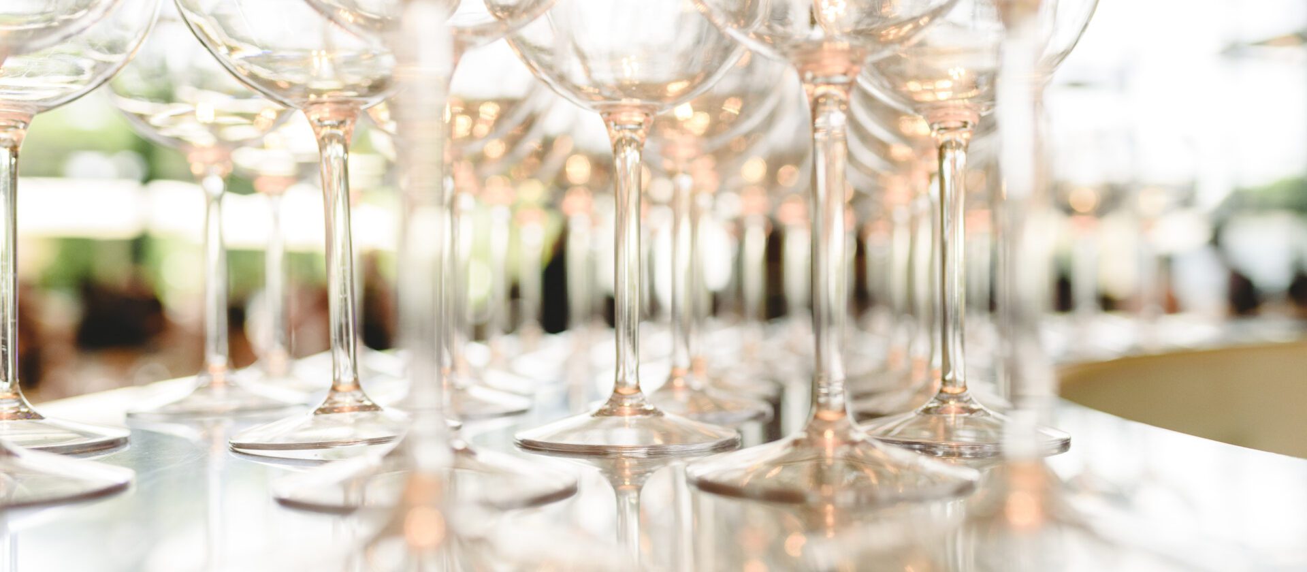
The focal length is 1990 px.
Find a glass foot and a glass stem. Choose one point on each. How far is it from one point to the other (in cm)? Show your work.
Glass foot: pixel (397, 468), depth ≈ 47.3 cm
Glass stem: pixel (829, 243), depth ≈ 50.6 cm
Difference in the image plane ≈ 11.8 cm
Depth difference = 50.6 - 47.3 = 3.3 cm
Distance = √(difference in the image plane² + depth difference²) = √(11.8² + 3.3²) = 12.3 cm
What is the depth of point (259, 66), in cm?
55.2
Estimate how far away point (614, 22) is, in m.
0.55
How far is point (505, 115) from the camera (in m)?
0.68
